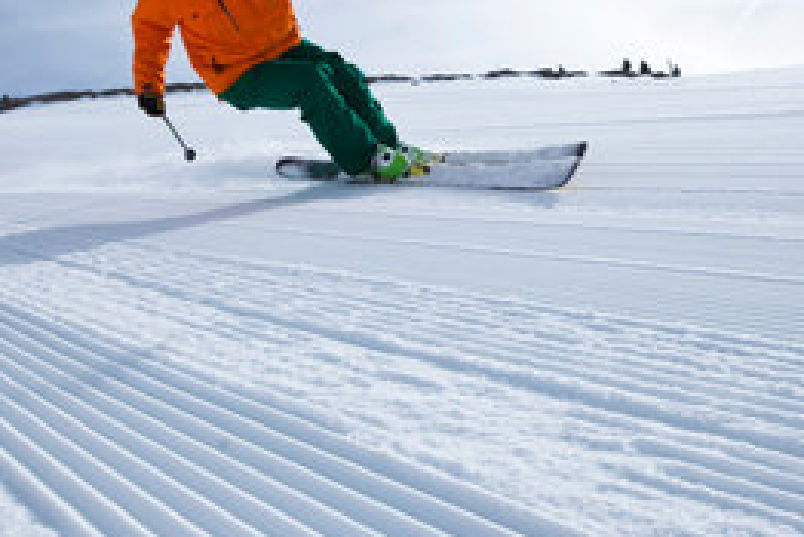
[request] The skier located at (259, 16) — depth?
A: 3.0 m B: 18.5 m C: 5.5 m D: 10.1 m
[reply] A: 3.0 m
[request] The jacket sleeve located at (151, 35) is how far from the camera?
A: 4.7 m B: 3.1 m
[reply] B: 3.1 m
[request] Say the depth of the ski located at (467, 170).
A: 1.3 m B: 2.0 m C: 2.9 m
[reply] C: 2.9 m
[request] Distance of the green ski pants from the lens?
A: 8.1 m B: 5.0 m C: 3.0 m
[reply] C: 3.0 m
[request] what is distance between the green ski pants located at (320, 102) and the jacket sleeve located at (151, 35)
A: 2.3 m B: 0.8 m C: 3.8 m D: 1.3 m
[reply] B: 0.8 m
